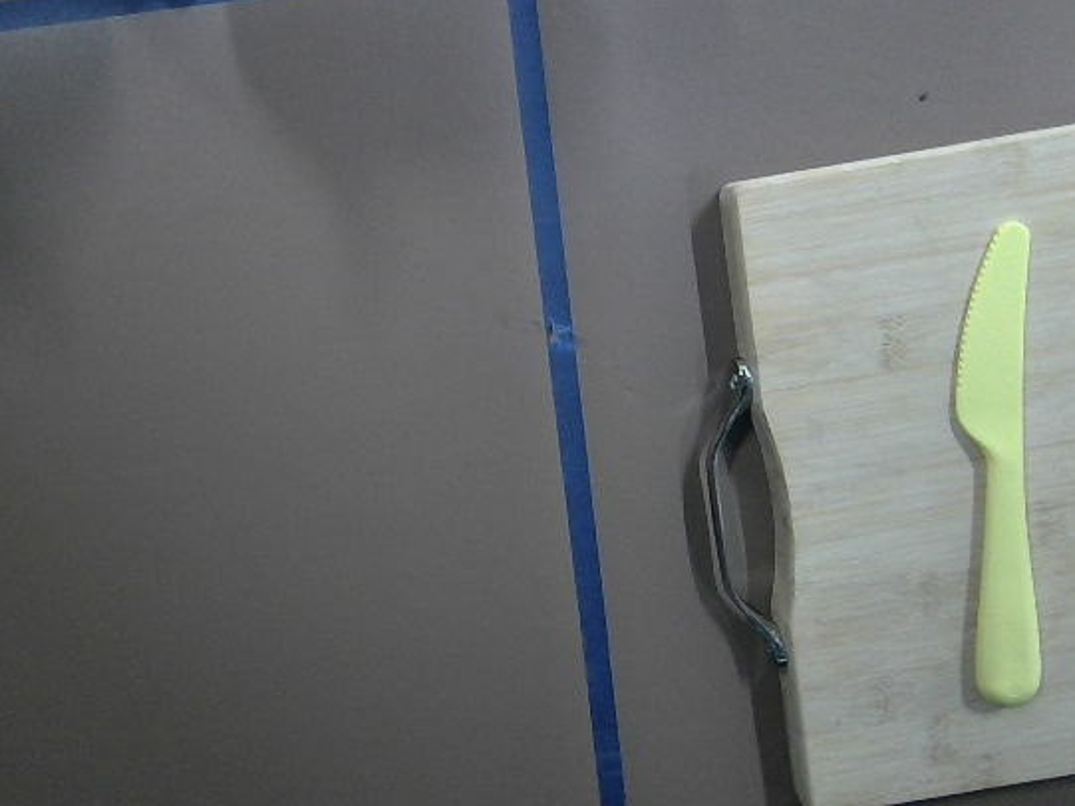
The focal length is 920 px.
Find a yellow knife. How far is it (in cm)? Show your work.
Pixel: (992, 340)
Edges: (989, 245), (1002, 704)
Apparent span = √((1002 - 989)² + (704 - 245)²) = 459 px
Physical span ≈ 16.3 cm
Distance = focal length · physical span / apparent span = 920 · 16.3 / 459 = 32.7 cm
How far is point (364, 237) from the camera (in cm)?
32.1
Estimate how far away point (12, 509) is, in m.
0.327
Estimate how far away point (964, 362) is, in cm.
31.4
